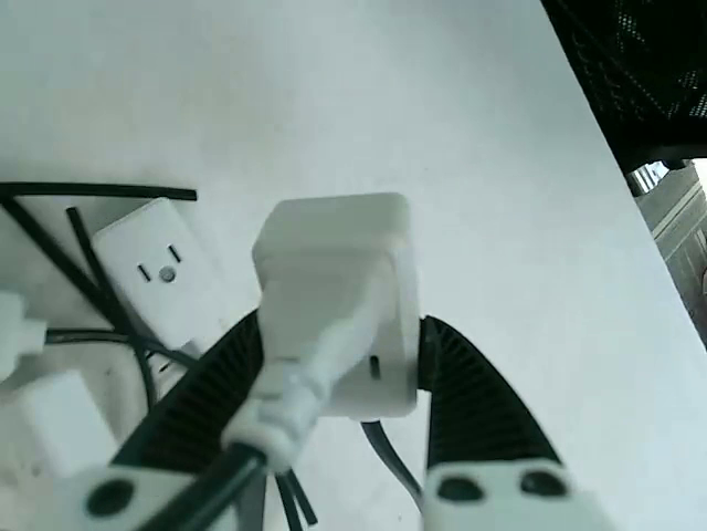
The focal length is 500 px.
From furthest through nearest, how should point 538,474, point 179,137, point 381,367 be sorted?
1. point 179,137
2. point 381,367
3. point 538,474

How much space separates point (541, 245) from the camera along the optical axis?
285 mm

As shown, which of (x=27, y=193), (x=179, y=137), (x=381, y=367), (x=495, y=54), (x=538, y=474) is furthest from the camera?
(x=495, y=54)

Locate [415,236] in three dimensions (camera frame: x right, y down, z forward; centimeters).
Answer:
(2.6, -1.5, 25.0)

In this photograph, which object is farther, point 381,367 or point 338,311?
point 381,367

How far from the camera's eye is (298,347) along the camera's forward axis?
9.0cm

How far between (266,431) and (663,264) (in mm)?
330

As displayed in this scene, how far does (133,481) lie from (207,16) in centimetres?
19.6

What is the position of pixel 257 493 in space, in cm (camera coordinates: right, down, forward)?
(-1.7, 3.7, 8.1)

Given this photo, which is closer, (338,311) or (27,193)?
(338,311)

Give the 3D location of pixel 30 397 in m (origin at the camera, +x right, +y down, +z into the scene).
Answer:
(-0.111, 0.044, 0.166)

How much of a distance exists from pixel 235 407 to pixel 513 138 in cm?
23.5

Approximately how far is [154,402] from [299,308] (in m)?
0.12

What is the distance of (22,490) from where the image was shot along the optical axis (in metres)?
0.17

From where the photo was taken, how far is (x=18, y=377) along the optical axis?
0.18 m

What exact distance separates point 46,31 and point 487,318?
23.3 cm

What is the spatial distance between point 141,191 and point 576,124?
24.5cm

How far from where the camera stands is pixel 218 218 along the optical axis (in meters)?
0.21

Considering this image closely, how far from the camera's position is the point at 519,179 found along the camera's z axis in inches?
11.04

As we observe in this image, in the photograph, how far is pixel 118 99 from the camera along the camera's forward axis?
0.20m

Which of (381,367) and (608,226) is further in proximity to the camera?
(608,226)

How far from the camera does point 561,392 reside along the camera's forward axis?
287 millimetres

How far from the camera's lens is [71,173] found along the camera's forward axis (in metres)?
0.19
